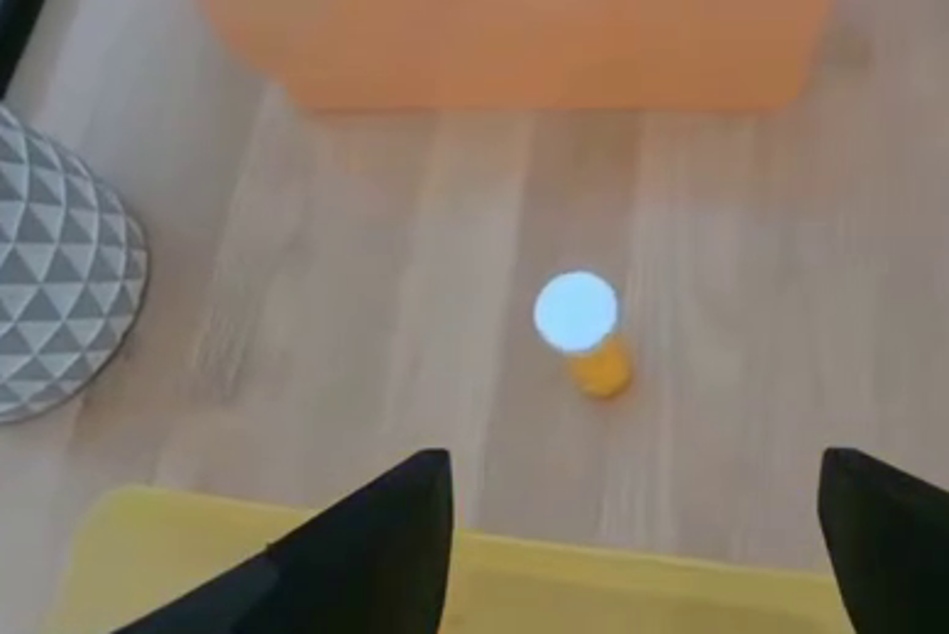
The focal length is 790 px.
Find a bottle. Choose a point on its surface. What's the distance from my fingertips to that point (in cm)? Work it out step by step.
Where the fingertips would meet: at (642, 488), depth ≈ 11.0 cm
Bottle: at (576, 304), depth ≈ 24.8 cm
Forward = object depth − fingertip depth = 24.8 − 11.0 = 13.8 cm
Right of the fingertips ≈ -0.8 cm
Down from the fingertips ≈ -3.3 cm
Distance = √(forward² + right² + down²) = √(13.8² + (-0.8)² + (-3.3)²) = 14.2 cm
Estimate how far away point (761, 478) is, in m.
0.277
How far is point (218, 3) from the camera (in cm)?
32.6
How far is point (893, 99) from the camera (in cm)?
31.8
